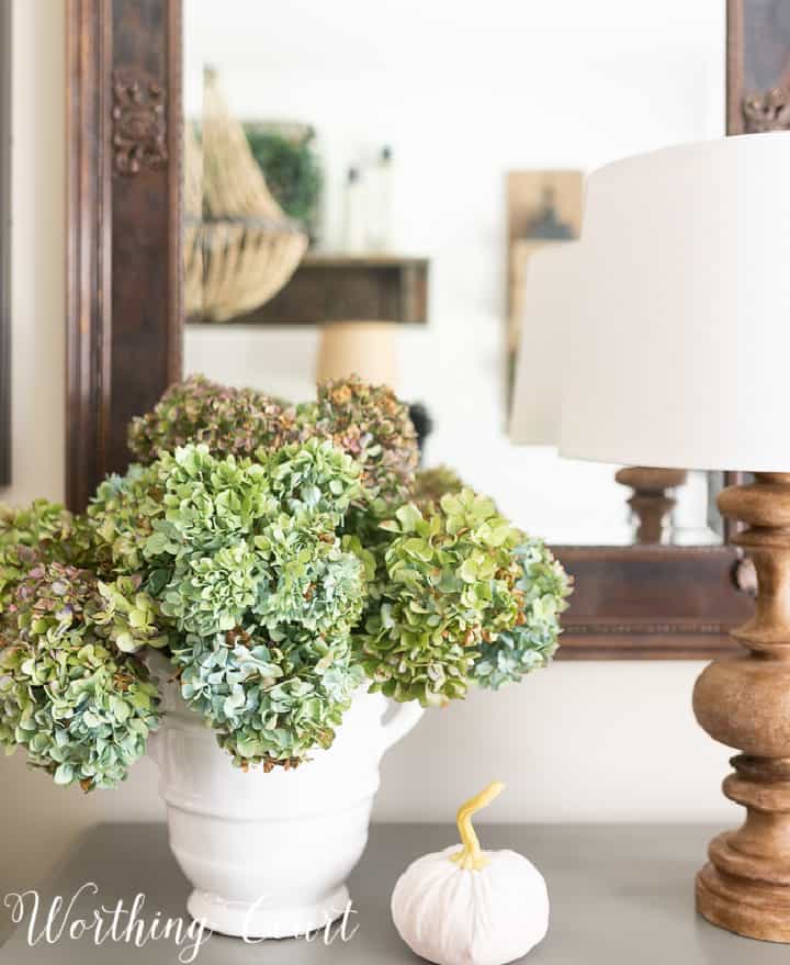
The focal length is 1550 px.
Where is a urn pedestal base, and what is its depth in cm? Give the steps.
Pixel: (266, 916)
Edge pixels: (191, 913), (345, 911)
Span in the image = √((345 − 191)² + (913 − 911)²) = 154 px
True span ≈ 13.2 cm
Depth = focal length × true span ÷ span in the image = 1550 × 13.2 ÷ 154 = 132.9 cm
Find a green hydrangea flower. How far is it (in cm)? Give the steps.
Pixel: (444, 599)
Edge pixels: (407, 698), (482, 496)
Span in the image = √((482 − 407)² + (698 − 496)²) = 215 px
True span ≈ 17.2 cm
Depth = focal length × true span ÷ span in the image = 1550 × 17.2 ÷ 215 = 124.0 cm
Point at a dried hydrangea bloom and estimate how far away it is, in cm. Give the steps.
Pixel: (212, 421)
Edge pixels: (131, 425), (293, 416)
Span in the image = √((293 − 131)² + (425 − 416)²) = 162 px
True span ≈ 14.0 cm
Depth = focal length × true span ÷ span in the image = 1550 × 14.0 ÷ 162 = 134.0 cm
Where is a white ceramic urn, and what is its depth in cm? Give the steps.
Pixel: (272, 818)
Edge pixels: (184, 873), (421, 713)
Span in the image = √((421 − 184)² + (873 − 713)²) = 286 px
True span ≈ 24.3 cm
Depth = focal length × true span ÷ span in the image = 1550 × 24.3 ÷ 286 = 131.7 cm
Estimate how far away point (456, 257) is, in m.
1.610
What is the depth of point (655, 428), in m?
1.210
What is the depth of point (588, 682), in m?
1.658
